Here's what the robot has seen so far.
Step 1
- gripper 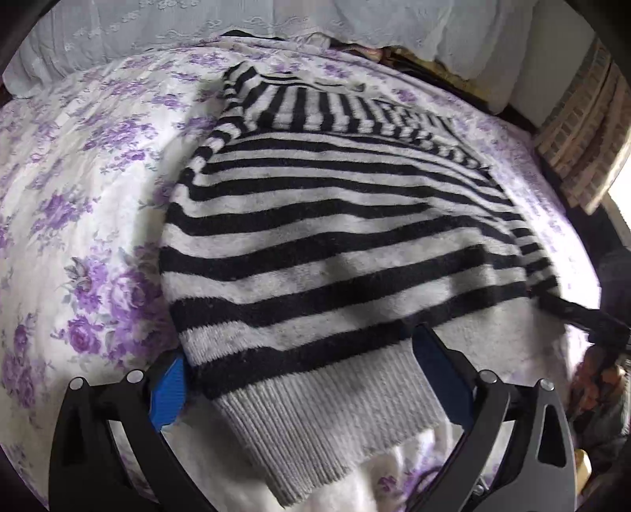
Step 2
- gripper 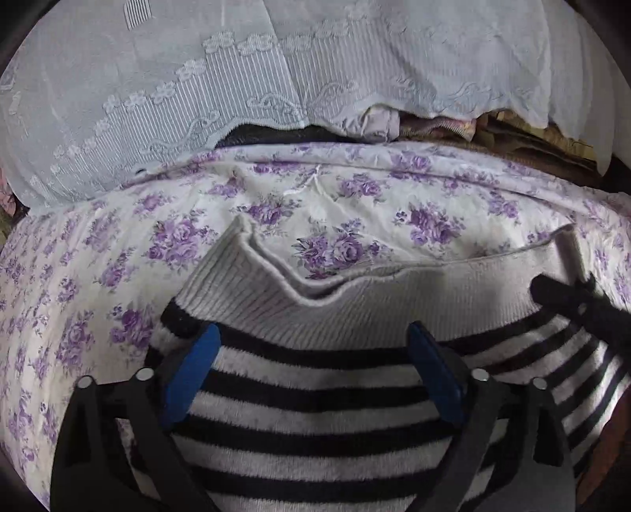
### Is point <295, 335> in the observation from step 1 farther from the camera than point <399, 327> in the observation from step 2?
no

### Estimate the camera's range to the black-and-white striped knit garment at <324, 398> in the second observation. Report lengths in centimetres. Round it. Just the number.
12

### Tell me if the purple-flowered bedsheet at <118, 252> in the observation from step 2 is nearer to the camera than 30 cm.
yes

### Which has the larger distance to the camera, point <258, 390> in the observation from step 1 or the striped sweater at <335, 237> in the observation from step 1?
striped sweater at <335, 237> in the observation from step 1

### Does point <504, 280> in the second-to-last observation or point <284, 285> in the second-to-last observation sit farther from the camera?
point <504, 280> in the second-to-last observation

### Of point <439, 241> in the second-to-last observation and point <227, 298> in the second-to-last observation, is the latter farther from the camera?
no

